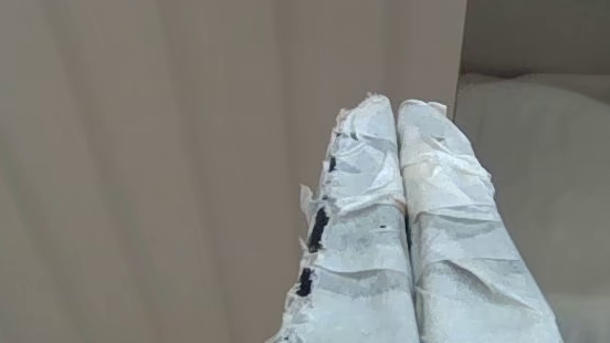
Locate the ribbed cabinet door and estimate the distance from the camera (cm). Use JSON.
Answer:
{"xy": [12, 94], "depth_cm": 31.9}

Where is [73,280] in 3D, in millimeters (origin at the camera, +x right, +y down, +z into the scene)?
(-129, 60, 407)

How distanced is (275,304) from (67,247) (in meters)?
0.121

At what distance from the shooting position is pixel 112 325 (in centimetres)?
43.6

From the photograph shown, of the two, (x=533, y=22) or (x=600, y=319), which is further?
(x=533, y=22)

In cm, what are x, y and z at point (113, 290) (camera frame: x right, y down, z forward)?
(-10.8, 6.7, 41.2)

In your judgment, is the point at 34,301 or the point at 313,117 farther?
the point at 34,301

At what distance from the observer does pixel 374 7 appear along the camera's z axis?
0.956 ft

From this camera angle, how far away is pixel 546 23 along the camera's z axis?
714 mm

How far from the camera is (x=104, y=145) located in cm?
34.0

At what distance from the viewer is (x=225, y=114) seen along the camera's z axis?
32.8cm

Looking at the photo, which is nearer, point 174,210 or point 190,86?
point 190,86

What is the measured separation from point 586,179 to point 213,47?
16.28 inches

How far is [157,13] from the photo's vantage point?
0.961 ft

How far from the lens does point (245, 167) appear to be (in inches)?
13.79

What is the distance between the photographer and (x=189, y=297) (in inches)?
16.46

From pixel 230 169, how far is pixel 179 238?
2.26 inches

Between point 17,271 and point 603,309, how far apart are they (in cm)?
39.5
